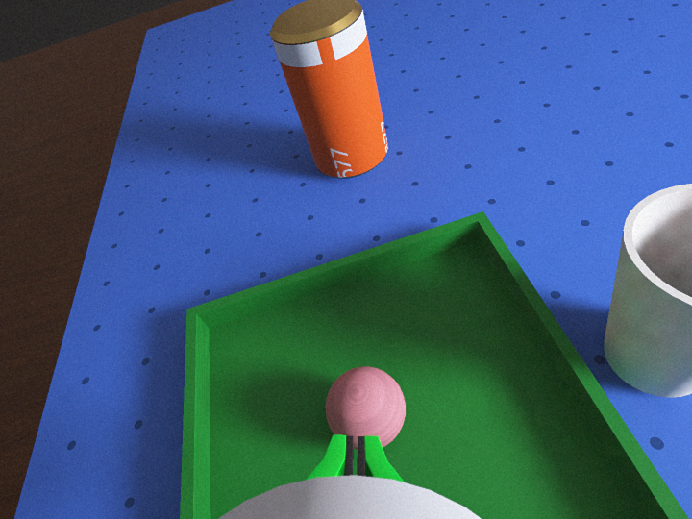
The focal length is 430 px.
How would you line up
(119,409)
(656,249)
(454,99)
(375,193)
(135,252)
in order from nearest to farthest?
(656,249) < (119,409) < (375,193) < (135,252) < (454,99)

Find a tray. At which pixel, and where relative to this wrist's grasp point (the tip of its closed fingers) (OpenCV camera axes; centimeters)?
(453, 368), offset (5.6, -0.8, 9.5)

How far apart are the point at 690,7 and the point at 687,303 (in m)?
0.43

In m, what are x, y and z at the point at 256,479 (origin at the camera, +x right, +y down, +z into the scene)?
(-0.047, 0.115, 0.227)

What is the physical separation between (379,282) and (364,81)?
0.15 metres

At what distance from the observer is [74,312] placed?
34.2 centimetres

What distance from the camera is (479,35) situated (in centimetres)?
47.5

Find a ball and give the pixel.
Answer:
(365, 406)

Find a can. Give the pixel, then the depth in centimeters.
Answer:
(333, 84), 30.2 centimeters

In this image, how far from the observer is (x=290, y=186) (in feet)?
1.25

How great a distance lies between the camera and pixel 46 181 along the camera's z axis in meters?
2.35

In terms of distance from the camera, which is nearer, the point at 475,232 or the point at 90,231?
the point at 475,232

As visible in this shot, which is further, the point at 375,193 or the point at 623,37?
the point at 623,37

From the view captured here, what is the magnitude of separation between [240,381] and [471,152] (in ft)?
0.82

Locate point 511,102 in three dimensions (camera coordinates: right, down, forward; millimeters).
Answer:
(147, -139, 385)

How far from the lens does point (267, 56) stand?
567 mm

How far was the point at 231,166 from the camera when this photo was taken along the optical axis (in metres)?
0.42

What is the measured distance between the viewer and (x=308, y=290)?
0.958 feet

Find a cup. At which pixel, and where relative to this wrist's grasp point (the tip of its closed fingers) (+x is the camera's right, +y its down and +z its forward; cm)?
(649,304), offset (11.2, -5.2, 1.9)

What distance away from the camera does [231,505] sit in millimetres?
221

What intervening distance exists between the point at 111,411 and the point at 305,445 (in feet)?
0.44
